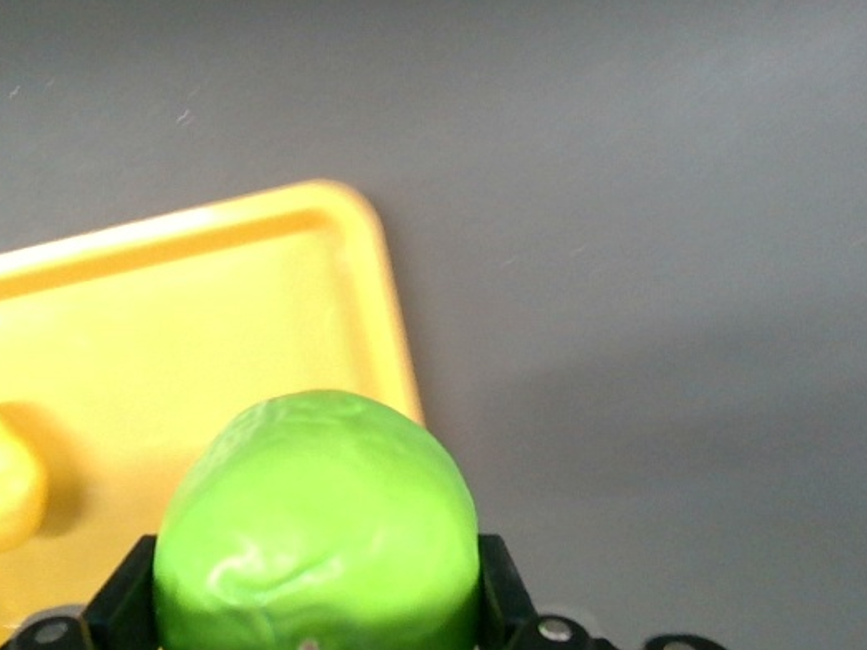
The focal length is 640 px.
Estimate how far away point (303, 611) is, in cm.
12.4
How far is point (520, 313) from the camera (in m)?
0.392
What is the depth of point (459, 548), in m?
0.138
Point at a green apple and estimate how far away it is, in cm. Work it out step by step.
Location: (318, 551)
Opposite edges: (154, 563), (477, 563)
Size in the image = 477 - 154 = 323 px
Actual size ≈ 7.0 cm
Distance = focal length · actual size / size in the image = 640 · 7.0 / 323 = 13.9 cm
